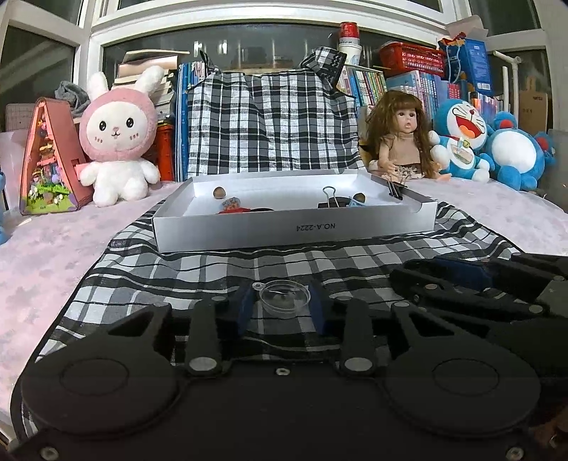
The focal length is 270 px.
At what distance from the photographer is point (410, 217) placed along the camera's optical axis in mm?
260

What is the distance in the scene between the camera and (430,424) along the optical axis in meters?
0.04

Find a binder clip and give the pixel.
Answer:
[332, 200]

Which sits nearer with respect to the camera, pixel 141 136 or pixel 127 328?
pixel 127 328

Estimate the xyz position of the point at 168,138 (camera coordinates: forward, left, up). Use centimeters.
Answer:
(54.5, 26.0, 19.4)

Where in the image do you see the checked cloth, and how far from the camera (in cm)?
[220, 273], 20.1 cm

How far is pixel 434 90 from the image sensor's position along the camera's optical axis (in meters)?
0.66

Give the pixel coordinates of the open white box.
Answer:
(294, 231)

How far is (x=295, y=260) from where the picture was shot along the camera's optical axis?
21.6cm

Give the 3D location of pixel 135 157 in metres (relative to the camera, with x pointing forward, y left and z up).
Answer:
(0.462, 0.294, 0.132)

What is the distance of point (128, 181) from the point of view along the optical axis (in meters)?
0.45

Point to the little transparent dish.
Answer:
[284, 296]

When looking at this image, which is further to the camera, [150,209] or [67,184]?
[67,184]

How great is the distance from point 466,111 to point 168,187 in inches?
30.95

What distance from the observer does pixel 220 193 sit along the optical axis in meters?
0.41

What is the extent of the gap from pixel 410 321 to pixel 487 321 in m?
0.04

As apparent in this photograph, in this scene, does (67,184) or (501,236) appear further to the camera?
(67,184)

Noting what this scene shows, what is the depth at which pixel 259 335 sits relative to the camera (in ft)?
0.45

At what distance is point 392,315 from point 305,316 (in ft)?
0.25

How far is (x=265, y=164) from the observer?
1.822ft

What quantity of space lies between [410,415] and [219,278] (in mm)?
171
